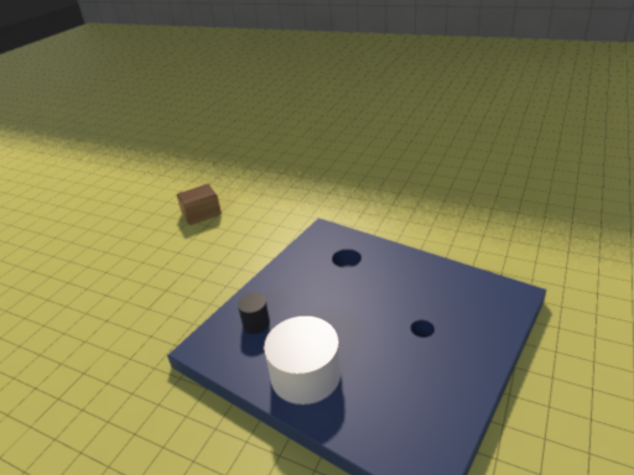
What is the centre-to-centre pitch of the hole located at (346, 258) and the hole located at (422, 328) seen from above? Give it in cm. 7.0 cm
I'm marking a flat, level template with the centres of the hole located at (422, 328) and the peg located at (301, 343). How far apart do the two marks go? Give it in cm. 6.4 cm
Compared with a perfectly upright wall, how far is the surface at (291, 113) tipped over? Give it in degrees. 90°
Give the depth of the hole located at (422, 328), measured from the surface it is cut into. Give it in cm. 0.8 cm
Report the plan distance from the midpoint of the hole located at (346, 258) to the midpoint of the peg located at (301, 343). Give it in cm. 8.8 cm
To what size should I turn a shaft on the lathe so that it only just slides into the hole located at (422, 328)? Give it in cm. 1.2 cm
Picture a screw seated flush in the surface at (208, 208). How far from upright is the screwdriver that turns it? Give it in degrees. 90°
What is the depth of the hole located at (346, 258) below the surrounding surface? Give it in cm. 0.8 cm
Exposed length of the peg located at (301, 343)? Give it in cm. 2.1 cm
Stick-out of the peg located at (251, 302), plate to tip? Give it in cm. 1.6 cm
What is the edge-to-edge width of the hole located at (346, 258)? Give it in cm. 1.8 cm
